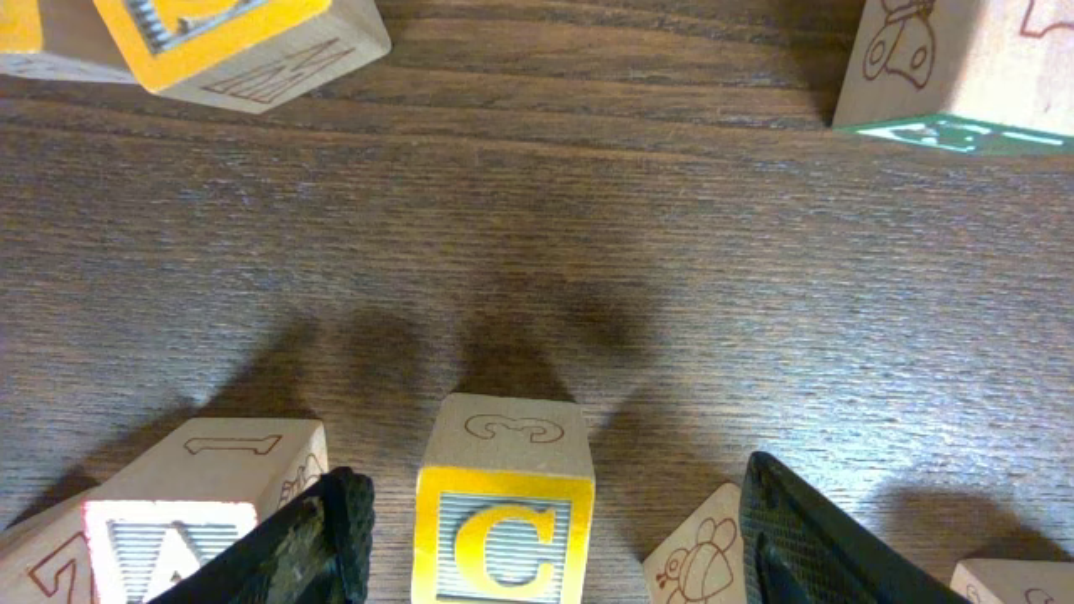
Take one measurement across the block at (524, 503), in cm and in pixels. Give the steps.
Physical span ≈ 2.9 cm
Edges: (416, 497), (592, 507)
Span in the image = √((592 - 416)² + (507 - 497)²) = 176 px
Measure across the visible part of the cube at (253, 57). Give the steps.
Physical span ≈ 3.9 cm
Edges: (126, 57), (378, 57)
Span in the image = 378 - 126 = 252 px
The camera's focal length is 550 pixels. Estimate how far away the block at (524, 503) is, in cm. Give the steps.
Depth = focal length × physical span / span in the image = 550 × 2.9 / 176 = 9.1 cm
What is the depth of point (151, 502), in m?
0.09
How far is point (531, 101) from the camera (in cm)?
10.4
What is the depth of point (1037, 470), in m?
0.12
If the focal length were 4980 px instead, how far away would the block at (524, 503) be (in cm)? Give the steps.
Depth = focal length × physical span / span in the image = 4980 × 2.9 / 176 = 82.1 cm
